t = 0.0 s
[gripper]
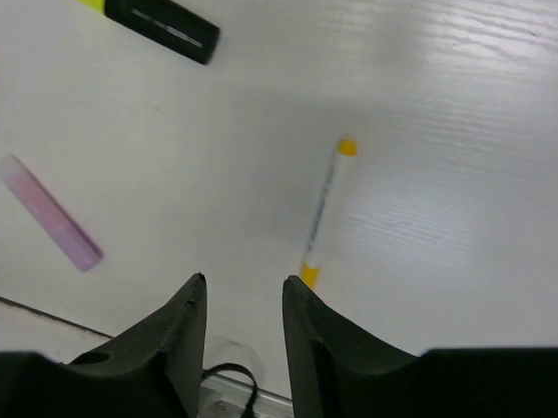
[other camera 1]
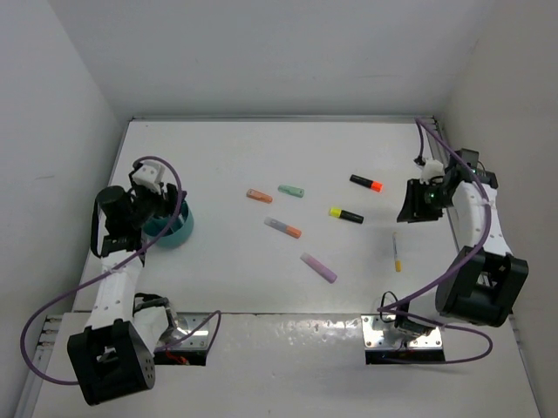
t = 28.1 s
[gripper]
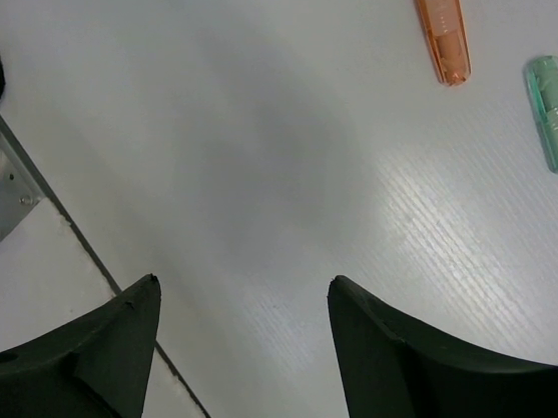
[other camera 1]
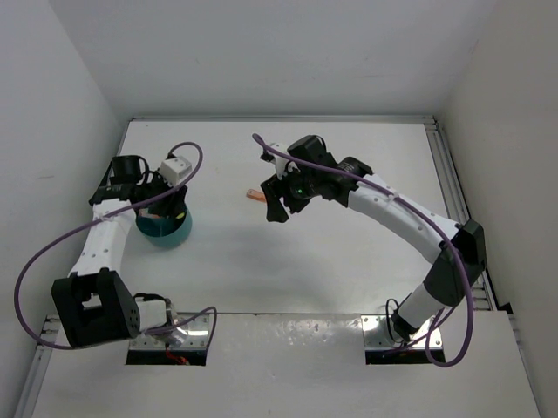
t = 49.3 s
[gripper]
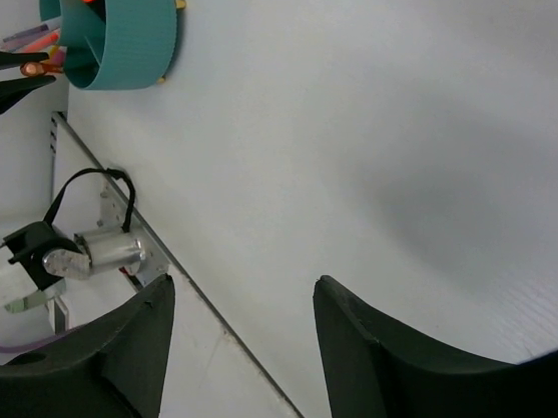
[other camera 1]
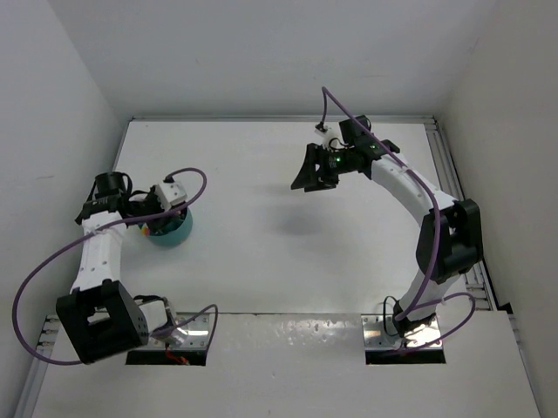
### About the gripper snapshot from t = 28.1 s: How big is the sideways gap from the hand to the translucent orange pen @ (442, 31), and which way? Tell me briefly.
Should be 14.5 cm to the right.

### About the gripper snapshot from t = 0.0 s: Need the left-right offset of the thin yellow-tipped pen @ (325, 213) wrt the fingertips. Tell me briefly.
5.4 cm to the right, more or less.

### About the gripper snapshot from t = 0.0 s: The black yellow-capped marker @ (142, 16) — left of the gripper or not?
yes

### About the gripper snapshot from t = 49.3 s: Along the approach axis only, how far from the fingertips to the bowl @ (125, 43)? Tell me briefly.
30.6 cm.

